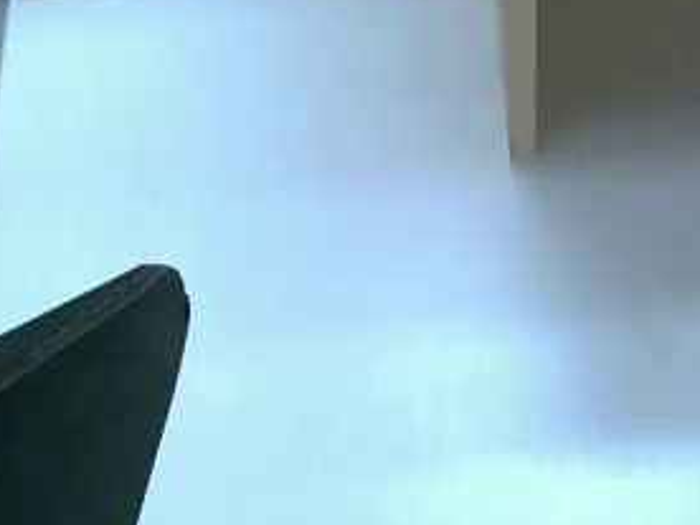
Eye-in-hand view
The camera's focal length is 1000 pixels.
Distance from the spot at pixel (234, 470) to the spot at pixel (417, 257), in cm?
14.6 cm
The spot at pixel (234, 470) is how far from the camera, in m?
0.534 m
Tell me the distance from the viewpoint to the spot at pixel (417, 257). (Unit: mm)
554 mm
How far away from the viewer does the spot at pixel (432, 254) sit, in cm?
55.2 cm
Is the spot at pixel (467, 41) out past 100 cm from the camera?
No
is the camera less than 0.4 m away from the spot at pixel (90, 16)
No
